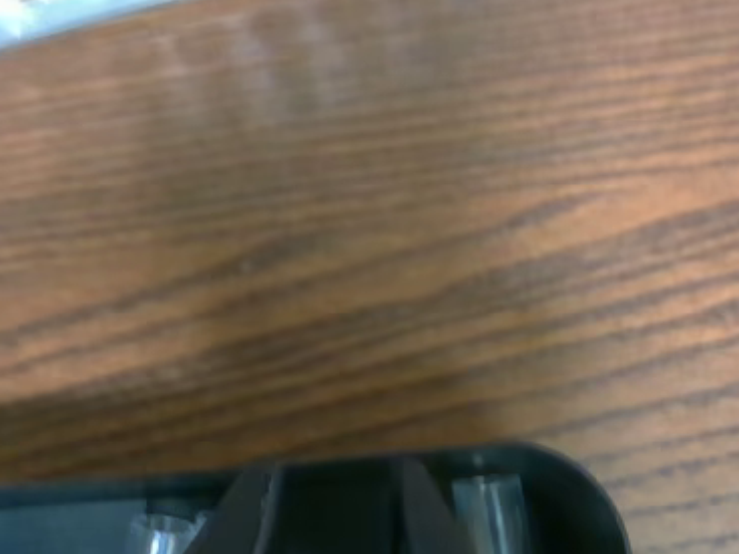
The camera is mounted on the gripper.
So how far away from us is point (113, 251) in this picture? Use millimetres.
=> 191 mm
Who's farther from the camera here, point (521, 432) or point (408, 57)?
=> point (408, 57)
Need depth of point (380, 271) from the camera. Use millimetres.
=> 184 mm
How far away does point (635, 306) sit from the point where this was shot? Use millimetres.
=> 179 mm
